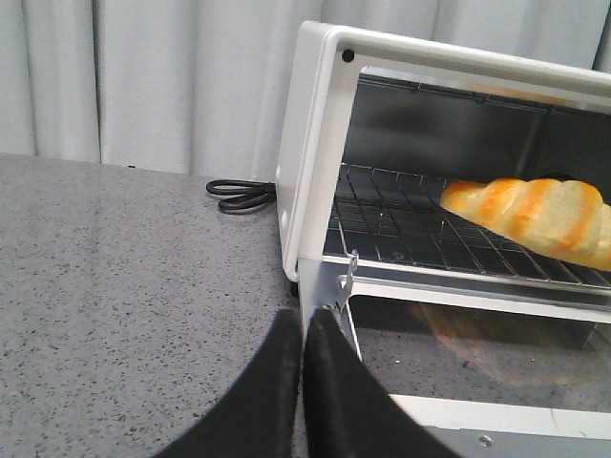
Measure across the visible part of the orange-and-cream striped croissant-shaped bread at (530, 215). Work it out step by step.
Actual size ≈ 5.2 cm
Edges: (523, 244), (539, 179)
Apparent size = √((539 - 523)² + (244 - 179)²) = 67 px
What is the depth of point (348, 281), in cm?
31.5
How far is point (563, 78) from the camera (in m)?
0.305
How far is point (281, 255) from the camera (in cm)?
44.2
